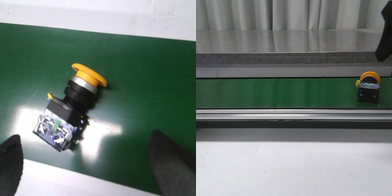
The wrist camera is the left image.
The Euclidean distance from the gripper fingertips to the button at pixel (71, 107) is 0.066 metres.
